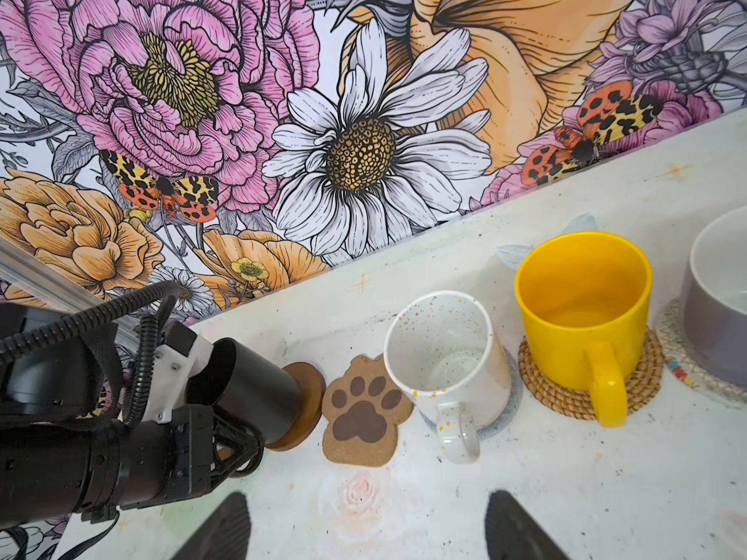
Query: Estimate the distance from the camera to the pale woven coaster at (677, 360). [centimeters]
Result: 26.9 centimeters
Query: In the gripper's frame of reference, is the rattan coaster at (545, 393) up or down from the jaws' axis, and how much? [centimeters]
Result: 10.9 centimeters down
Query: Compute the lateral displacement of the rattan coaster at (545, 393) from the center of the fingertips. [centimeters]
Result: 16.0 centimeters to the right
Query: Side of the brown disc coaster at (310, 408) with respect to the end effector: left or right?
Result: Left
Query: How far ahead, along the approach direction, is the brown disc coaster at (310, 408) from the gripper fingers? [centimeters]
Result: 26.4 centimeters
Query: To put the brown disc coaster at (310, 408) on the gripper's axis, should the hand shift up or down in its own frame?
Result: Down
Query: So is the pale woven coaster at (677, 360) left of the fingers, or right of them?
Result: Right
